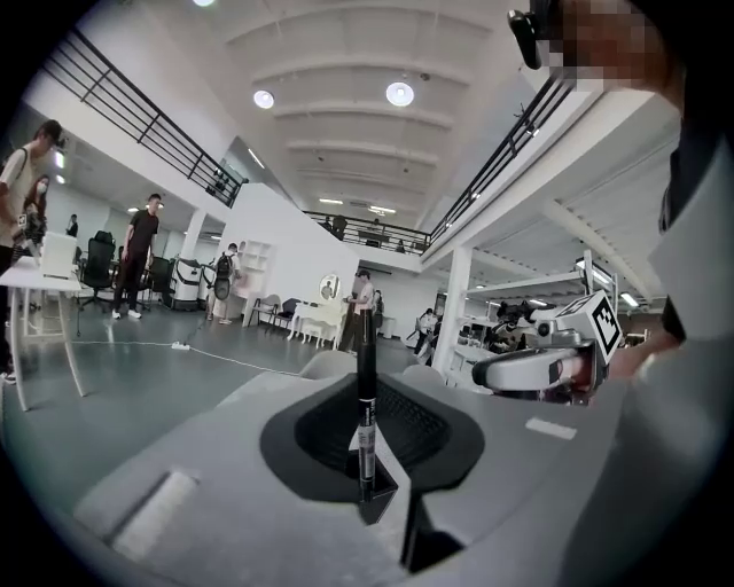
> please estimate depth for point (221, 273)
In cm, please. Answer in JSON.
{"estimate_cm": 304.4}
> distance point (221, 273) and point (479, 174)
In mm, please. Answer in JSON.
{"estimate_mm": 5432}
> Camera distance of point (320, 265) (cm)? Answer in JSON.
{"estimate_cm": 388.3}
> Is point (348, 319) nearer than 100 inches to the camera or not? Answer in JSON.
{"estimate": false}
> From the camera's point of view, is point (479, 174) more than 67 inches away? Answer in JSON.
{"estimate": true}
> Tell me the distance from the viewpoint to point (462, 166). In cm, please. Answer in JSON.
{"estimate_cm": 377.3}
